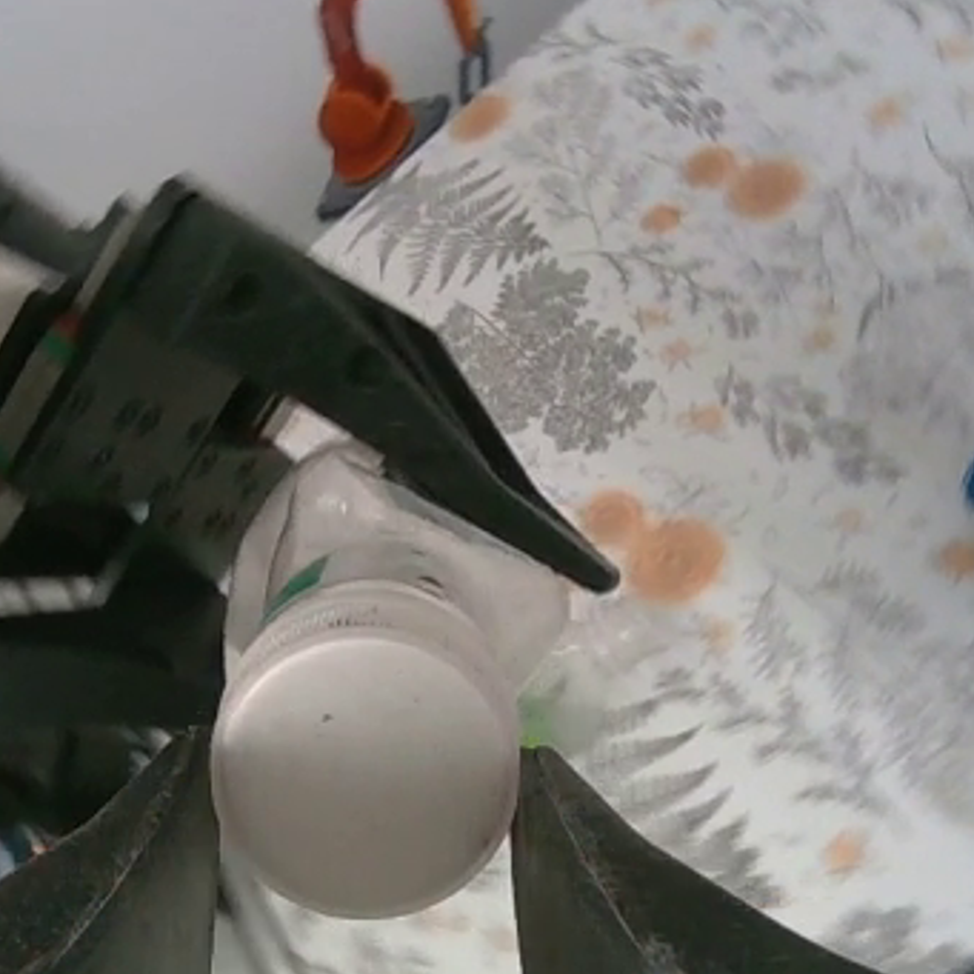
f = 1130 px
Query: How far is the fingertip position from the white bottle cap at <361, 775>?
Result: roughly 0.4 inches
